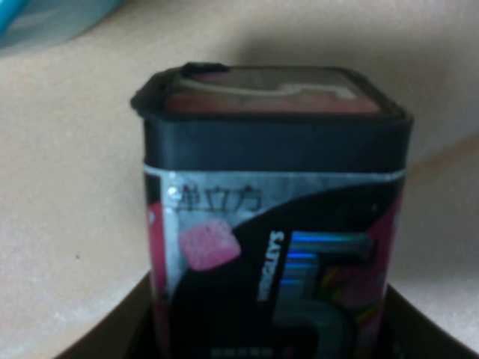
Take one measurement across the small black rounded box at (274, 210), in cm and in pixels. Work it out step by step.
Real span ≈ 3.9 cm
Edge pixels: (147, 210), (397, 210)
Apparent span = 397 − 147 = 250 px
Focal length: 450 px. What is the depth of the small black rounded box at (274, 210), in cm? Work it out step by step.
Distance from the camera = focal length × real span / apparent span = 450 × 3.9 / 250 = 7.0 cm
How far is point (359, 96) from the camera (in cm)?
7.9
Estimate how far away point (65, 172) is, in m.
0.14
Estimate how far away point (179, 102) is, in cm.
7.2
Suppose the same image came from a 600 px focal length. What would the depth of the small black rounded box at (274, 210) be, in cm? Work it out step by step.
Distance from the camera = focal length × real span / apparent span = 600 × 3.9 / 250 = 9.4 cm
